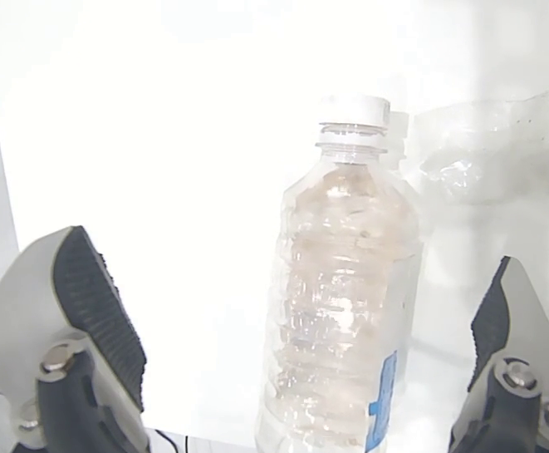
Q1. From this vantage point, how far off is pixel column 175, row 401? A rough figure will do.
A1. 27 cm

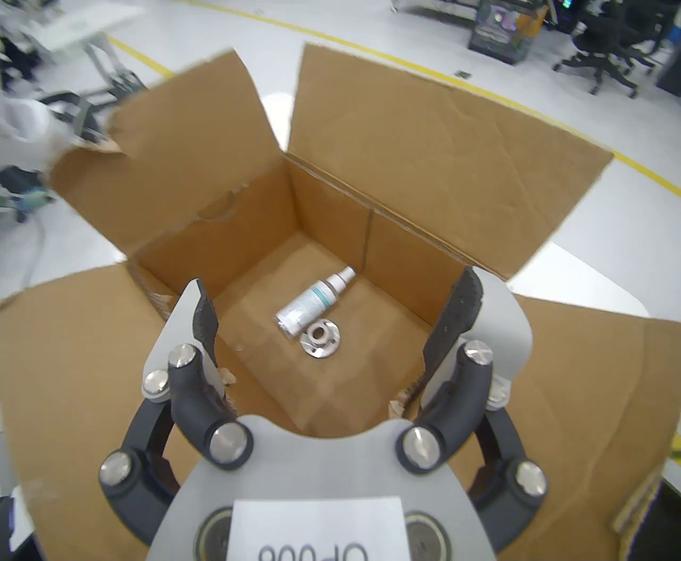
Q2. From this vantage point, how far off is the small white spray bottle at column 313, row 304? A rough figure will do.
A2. 36 cm

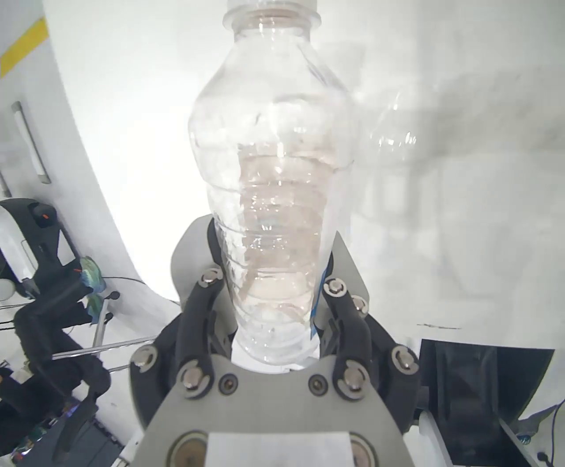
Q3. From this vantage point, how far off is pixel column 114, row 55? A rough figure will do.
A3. 17 cm

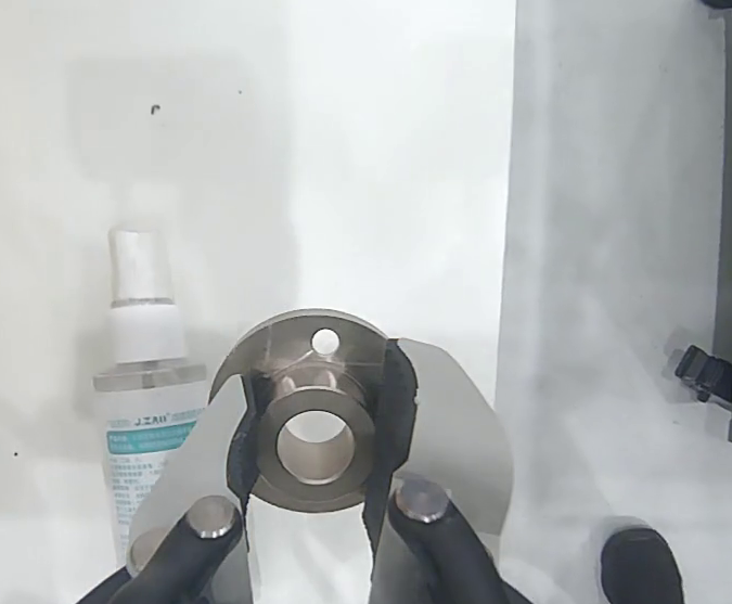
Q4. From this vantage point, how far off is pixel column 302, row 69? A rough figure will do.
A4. 20 cm

